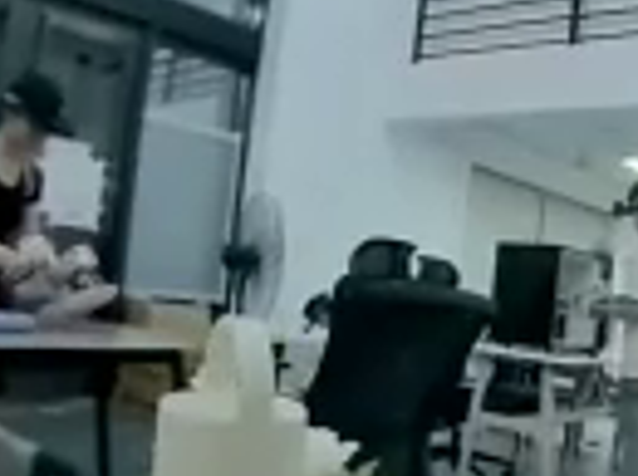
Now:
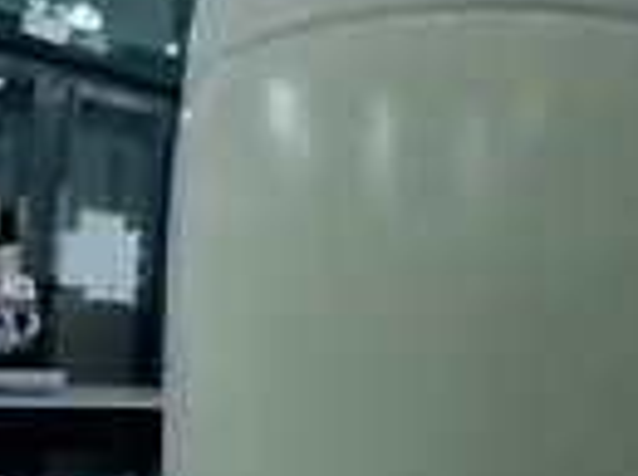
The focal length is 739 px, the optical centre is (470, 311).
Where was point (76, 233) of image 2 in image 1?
[42, 160]
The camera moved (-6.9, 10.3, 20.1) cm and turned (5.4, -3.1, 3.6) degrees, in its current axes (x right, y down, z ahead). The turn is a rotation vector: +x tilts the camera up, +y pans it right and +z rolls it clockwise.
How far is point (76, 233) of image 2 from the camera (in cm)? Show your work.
Same point in image 1: (42, 160)
Lens distortion: too large to triangulate
Depth by eye ≈ 413.6 cm
